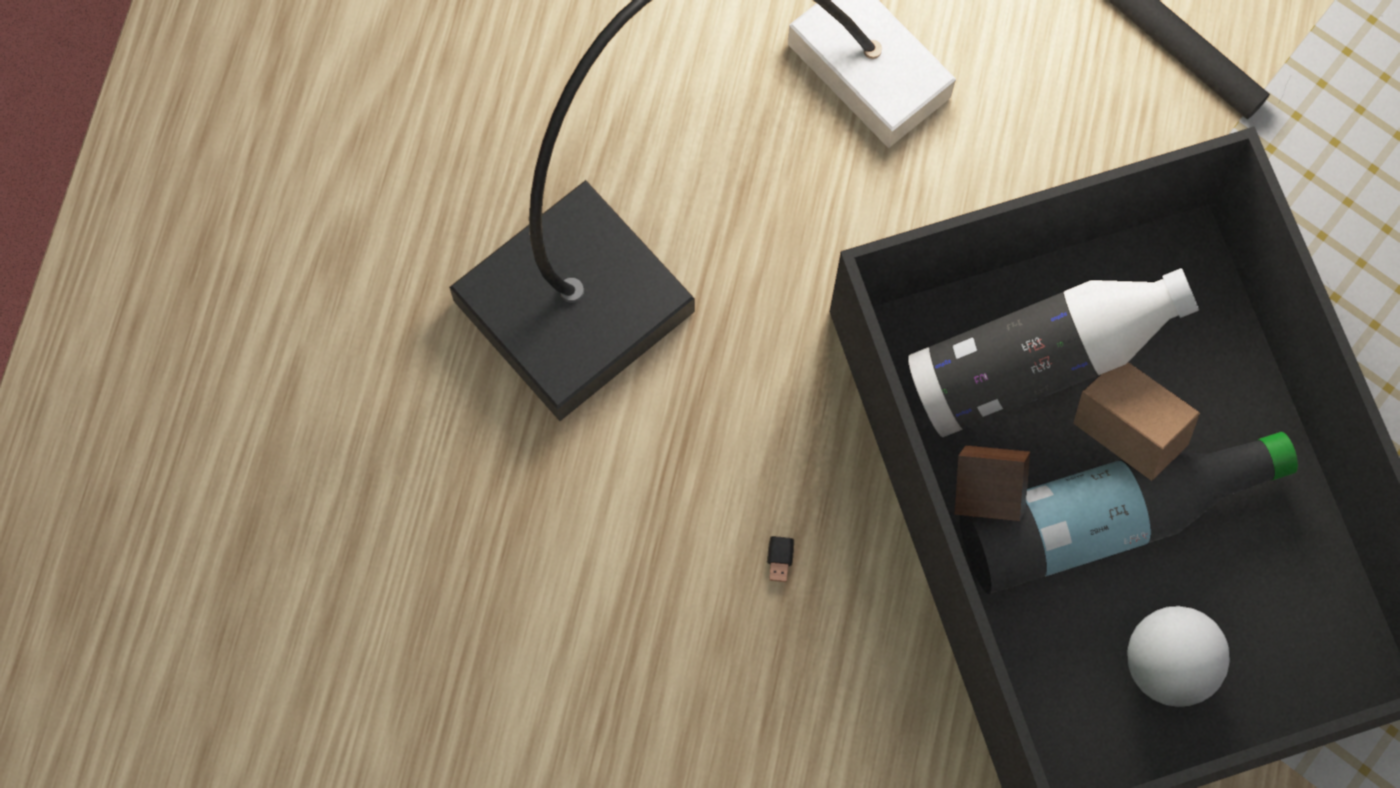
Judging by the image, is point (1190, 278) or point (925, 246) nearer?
point (925, 246)

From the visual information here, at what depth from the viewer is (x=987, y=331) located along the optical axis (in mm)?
1437

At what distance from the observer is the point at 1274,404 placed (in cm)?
152.1

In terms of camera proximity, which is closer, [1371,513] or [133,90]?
[1371,513]

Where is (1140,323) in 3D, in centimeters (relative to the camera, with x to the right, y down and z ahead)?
(29.2, -4.7, 141.1)

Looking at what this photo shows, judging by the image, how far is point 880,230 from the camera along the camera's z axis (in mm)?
1563

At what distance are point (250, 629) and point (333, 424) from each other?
6.14 inches

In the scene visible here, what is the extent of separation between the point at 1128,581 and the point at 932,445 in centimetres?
16.6

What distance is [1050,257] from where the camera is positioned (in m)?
1.554

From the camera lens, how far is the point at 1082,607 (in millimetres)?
1475

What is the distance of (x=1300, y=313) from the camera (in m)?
1.459

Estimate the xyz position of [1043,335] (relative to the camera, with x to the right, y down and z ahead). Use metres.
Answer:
(0.229, -0.039, 1.417)

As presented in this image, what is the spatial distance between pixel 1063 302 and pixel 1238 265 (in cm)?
19.5

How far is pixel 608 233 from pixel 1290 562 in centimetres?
53.3

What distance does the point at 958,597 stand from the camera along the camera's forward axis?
138.8 cm

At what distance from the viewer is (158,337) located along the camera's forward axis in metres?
1.535
